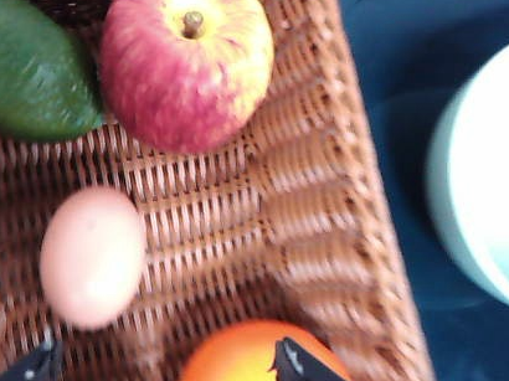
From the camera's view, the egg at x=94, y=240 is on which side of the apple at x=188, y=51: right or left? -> Left.
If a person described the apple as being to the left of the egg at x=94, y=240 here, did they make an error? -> Yes.
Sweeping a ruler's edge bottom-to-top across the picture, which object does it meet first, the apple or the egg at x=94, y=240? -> The egg.
